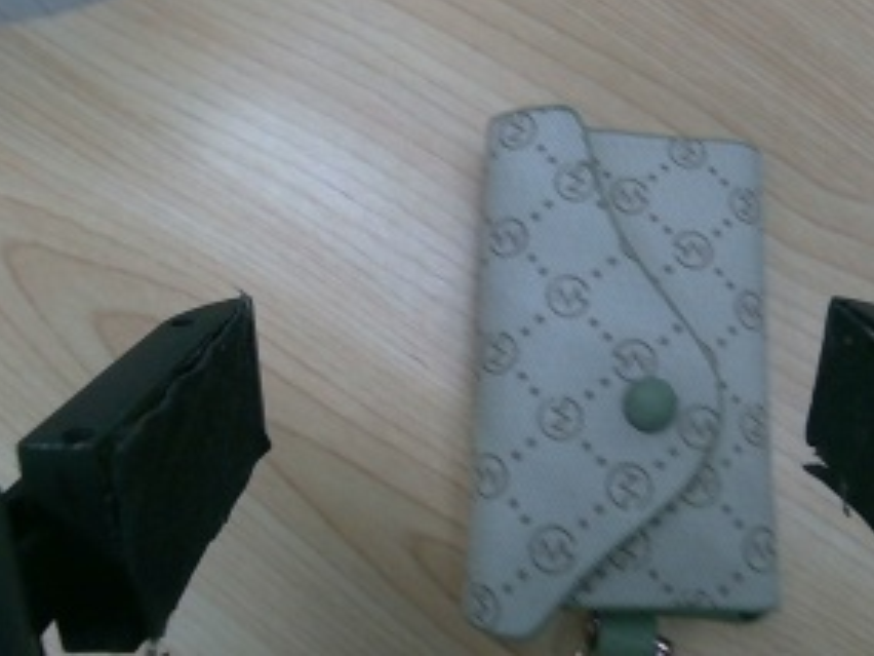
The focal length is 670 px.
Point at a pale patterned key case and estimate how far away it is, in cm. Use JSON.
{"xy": [623, 512], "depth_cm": 12.7}
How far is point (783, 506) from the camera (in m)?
0.154
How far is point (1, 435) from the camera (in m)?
0.149
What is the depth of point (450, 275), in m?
0.161
